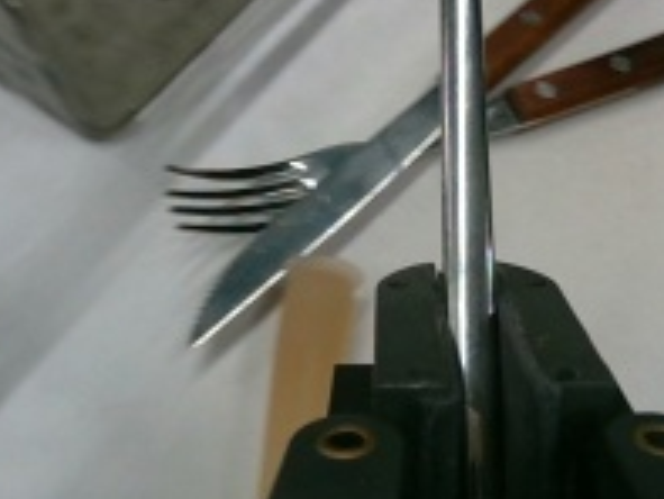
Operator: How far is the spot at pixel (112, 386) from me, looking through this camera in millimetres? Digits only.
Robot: 194
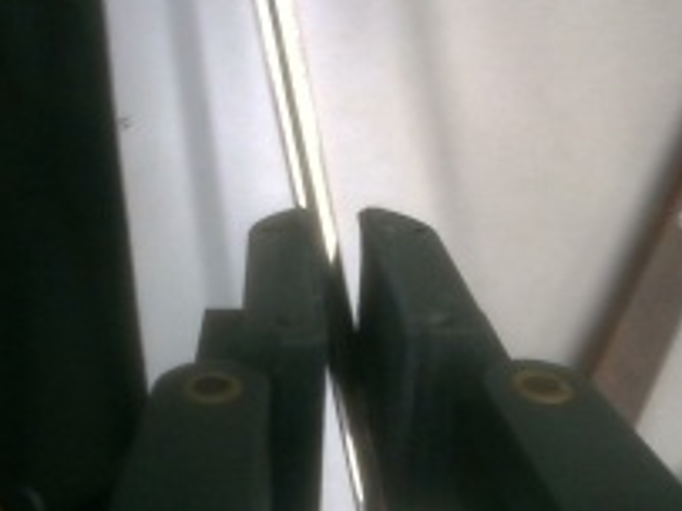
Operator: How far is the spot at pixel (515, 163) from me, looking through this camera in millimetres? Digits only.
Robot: 179
